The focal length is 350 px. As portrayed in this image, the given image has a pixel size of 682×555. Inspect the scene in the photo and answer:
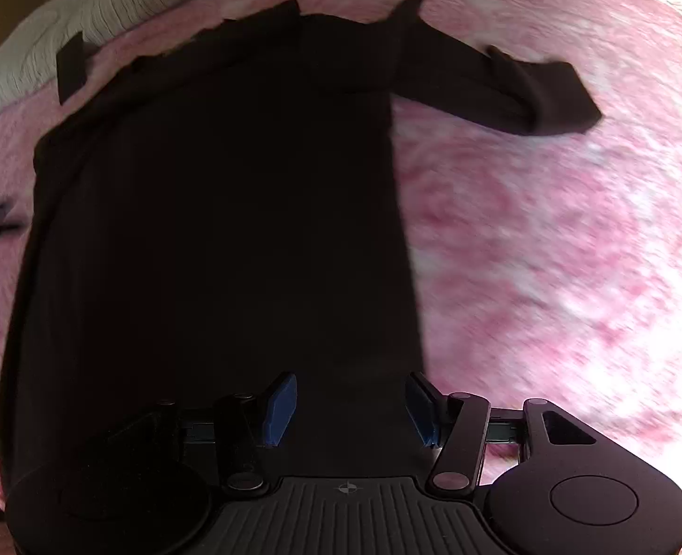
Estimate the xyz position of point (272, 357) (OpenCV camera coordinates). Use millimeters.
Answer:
(-49, 58, 248)

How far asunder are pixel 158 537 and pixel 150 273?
290mm

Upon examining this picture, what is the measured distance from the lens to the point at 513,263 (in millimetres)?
249

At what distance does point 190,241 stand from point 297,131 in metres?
0.142

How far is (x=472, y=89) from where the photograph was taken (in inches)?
11.63

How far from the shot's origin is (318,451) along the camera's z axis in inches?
8.74

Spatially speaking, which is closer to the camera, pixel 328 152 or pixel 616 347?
pixel 616 347

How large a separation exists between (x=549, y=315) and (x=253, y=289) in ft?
0.746

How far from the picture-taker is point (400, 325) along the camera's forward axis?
245mm

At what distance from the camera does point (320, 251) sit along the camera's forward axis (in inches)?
10.62

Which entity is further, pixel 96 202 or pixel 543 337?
pixel 96 202

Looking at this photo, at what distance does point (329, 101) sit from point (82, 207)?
0.305m

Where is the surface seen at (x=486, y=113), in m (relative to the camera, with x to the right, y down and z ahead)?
(0.137, -0.157, 0.288)

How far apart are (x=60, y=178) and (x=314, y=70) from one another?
36.5 cm

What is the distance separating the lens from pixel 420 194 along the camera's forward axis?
0.276 m

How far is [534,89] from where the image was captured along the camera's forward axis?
28.1 centimetres

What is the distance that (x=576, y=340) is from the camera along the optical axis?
21.8 cm

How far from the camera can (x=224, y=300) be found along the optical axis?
0.267 meters

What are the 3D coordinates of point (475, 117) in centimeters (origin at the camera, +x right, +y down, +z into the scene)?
(12.5, -15.2, 29.1)

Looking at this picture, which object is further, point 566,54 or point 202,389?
point 566,54

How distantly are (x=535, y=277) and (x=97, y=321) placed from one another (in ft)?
1.270
